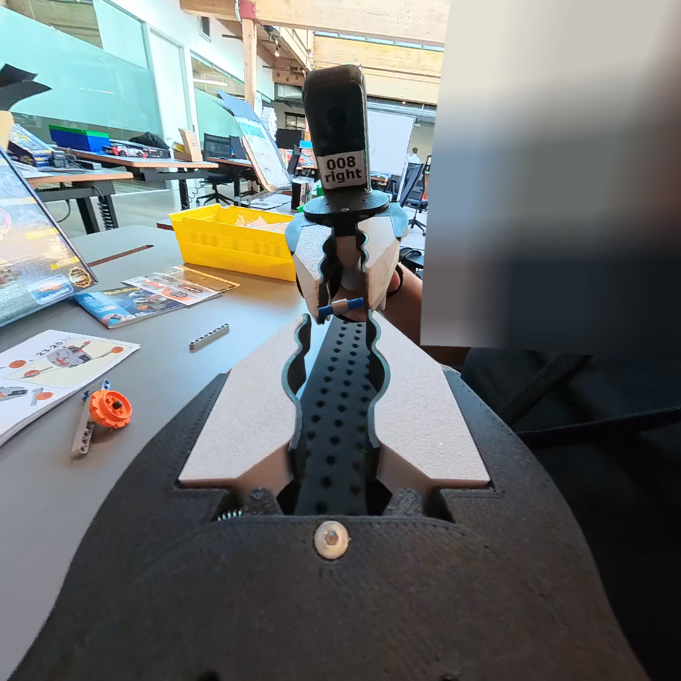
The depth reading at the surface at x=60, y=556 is 19 cm.
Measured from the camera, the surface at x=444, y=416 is 8 cm away.
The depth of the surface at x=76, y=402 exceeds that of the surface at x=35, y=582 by 12 cm.
